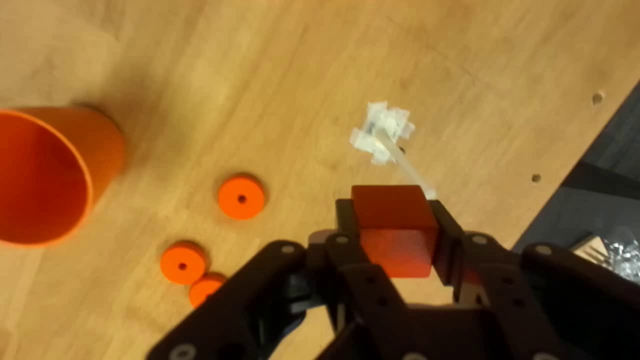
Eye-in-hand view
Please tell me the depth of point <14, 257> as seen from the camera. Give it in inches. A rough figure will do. 12
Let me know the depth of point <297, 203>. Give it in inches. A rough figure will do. 12
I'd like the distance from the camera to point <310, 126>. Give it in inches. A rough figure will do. 11
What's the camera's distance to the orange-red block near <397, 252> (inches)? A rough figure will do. 6
